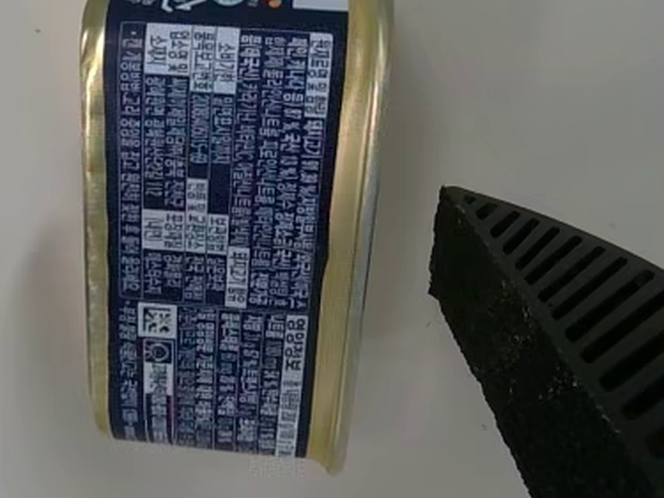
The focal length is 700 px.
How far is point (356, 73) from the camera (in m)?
0.11
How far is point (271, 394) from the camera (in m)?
0.13
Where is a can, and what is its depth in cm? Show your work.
Position in the image: (234, 93)
Edge pixels: (85, 223), (372, 223)
Apparent span = 372 − 85 = 287 px
Actual span ≈ 5.1 cm
Distance = focal length × actual span ÷ apparent span = 700 × 5.1 ÷ 287 = 12.4 cm
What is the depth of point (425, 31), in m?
0.17
